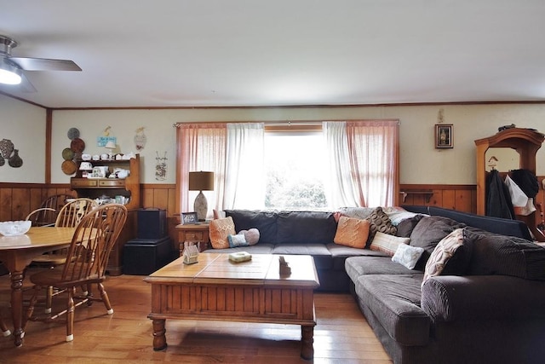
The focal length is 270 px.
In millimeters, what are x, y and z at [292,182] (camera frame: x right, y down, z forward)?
(302, 0, 4066)

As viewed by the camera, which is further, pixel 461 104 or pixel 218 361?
pixel 461 104

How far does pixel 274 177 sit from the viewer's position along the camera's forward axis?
409 centimetres

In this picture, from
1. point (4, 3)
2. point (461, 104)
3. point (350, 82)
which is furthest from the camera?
point (461, 104)

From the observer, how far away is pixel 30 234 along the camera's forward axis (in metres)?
2.35

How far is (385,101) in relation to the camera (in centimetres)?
380

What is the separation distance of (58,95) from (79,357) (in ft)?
10.9

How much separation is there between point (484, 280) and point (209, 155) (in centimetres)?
336

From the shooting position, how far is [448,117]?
152 inches

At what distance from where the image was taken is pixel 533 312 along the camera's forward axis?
1520 millimetres

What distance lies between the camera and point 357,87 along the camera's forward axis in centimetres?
327

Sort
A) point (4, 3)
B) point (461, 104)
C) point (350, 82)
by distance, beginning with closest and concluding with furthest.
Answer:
point (4, 3), point (350, 82), point (461, 104)

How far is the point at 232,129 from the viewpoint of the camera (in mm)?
3943

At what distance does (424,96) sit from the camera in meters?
3.61

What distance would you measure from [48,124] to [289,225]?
400 cm

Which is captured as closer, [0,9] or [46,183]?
[0,9]

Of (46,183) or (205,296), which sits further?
(46,183)

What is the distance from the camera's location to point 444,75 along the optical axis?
2.92 m

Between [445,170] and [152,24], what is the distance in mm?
3991

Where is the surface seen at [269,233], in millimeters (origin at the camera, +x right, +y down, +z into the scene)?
(-39, 664, 3498)

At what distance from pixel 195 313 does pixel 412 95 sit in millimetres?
3554

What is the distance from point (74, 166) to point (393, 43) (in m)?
4.59

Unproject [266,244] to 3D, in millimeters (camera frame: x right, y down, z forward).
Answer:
(-69, 774, 3352)
